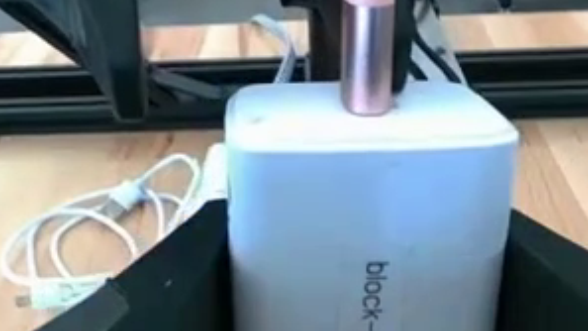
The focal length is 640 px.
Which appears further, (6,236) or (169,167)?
(169,167)

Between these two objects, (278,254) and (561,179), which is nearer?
(278,254)

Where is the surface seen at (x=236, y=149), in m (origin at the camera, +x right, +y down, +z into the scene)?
(-0.007, -0.002, 0.083)

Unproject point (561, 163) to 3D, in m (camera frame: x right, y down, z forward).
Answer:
(0.175, -0.002, 0.418)

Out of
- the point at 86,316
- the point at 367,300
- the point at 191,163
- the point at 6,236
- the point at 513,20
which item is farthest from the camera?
the point at 513,20

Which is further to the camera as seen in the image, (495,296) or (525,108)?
(525,108)

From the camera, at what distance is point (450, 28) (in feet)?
1.907

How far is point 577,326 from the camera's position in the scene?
0.242 ft

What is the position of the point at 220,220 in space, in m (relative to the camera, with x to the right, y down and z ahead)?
(-0.011, 0.008, 0.095)

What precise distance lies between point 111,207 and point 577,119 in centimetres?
32.7

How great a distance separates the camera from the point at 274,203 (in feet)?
0.274

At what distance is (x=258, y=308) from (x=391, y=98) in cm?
3.4

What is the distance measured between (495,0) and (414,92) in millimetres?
2286

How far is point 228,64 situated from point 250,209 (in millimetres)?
442

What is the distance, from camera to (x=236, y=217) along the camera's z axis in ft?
0.283

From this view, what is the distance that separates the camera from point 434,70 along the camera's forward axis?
480 mm

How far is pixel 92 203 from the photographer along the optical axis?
0.408 metres

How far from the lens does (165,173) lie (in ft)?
1.404

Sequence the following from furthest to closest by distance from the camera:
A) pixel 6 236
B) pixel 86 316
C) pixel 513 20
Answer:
pixel 513 20, pixel 6 236, pixel 86 316

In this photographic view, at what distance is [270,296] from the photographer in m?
0.088

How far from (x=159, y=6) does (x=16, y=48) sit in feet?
6.045

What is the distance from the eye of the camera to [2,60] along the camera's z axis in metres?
0.562

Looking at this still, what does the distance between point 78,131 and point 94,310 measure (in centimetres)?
43.1
